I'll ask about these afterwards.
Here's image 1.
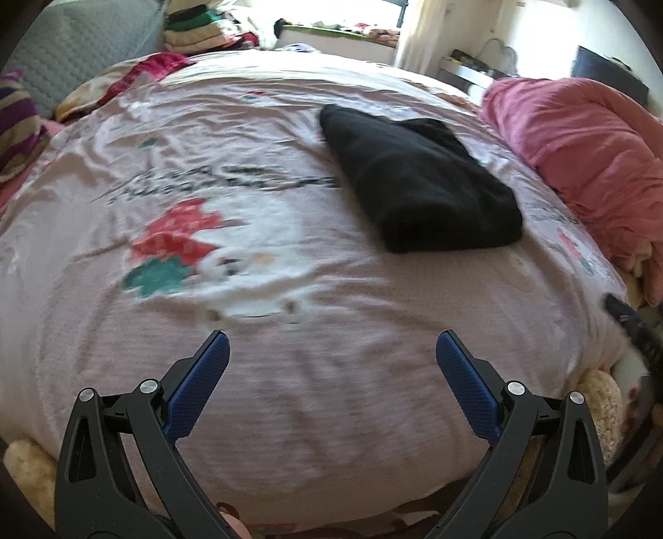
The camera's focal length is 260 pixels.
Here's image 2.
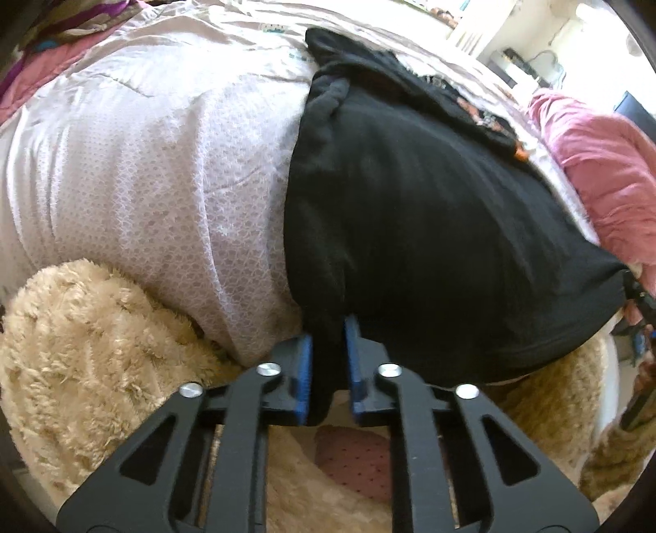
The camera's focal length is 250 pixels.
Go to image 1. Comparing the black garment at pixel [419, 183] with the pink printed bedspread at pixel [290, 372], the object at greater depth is the black garment.
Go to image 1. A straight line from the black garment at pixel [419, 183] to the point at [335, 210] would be 8.3 centimetres long.
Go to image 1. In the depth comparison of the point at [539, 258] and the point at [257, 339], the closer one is the point at [257, 339].
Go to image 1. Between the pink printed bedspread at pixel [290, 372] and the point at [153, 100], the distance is 68.5 centimetres.
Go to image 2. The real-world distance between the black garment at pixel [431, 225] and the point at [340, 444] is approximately 31.4 centimetres.
